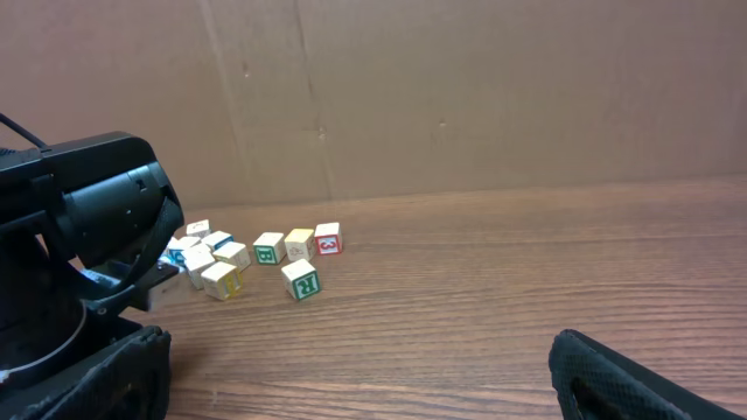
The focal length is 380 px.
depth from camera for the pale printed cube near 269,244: The distance between the lens and the pale printed cube near 269,244 is 47.7 centimetres.
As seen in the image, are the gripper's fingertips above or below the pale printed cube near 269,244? In the image, the gripper's fingertips are below the pale printed cube near 269,244.
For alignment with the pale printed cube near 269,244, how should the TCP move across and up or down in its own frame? Aligning the claw with the pale printed cube near 269,244 in the gripper's own frame takes 13.0 centimetres to the left and 16.8 centimetres down.
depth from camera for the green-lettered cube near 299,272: The distance between the lens and the green-lettered cube near 299,272 is 40.8 centimetres.
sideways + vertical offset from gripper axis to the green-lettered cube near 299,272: To line the gripper up with the green-lettered cube near 299,272 in its own frame, it should move 7.8 centimetres to the left and 16.1 centimetres down.
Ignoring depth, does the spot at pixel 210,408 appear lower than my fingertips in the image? Yes.
